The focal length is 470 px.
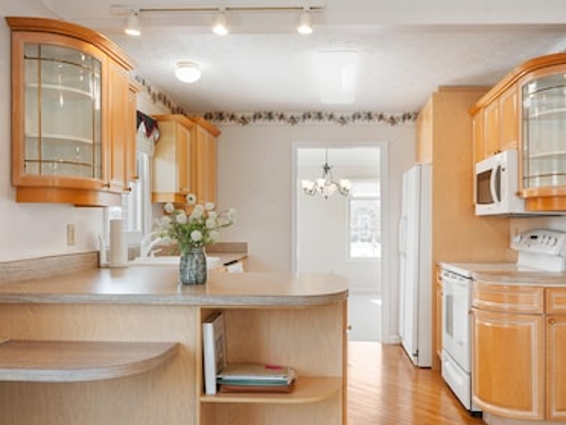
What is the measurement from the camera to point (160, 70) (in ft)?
13.2

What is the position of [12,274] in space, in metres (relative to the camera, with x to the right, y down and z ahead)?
(-1.24, 0.29, 2.35)

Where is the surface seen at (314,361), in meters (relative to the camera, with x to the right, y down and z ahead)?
(0.15, 0.68, 2.14)

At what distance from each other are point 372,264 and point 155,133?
19.0 feet

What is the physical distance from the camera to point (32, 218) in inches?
102

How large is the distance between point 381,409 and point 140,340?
1.80 metres

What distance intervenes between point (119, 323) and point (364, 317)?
4.70 m

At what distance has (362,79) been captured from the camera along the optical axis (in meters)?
4.00

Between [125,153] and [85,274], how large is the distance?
73 centimetres

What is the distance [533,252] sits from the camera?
3274 mm

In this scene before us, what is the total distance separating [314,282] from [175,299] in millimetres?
624

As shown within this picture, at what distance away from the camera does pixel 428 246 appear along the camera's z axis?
403cm

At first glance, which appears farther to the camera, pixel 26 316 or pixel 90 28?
pixel 90 28

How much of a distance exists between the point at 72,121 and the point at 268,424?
5.78ft

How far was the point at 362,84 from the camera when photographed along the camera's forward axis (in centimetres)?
412

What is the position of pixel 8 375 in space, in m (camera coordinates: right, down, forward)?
(-0.90, 0.54, 1.69)

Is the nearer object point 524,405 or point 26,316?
point 26,316

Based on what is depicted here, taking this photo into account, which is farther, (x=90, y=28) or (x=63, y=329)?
(x=90, y=28)

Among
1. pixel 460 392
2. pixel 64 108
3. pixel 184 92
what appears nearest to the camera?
pixel 64 108

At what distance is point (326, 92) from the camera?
423 cm

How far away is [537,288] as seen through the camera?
2505 mm

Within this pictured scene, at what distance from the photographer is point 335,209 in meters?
9.14

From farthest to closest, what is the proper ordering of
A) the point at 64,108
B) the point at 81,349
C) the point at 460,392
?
the point at 460,392 → the point at 64,108 → the point at 81,349
